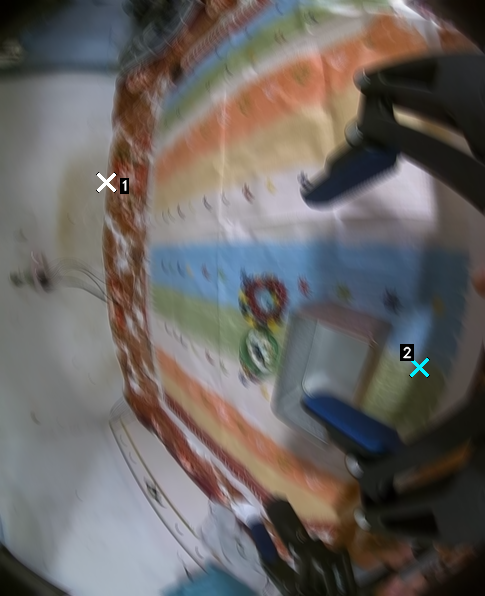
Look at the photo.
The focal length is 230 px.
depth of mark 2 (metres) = 0.18
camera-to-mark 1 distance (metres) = 0.90
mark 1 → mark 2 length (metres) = 1.30
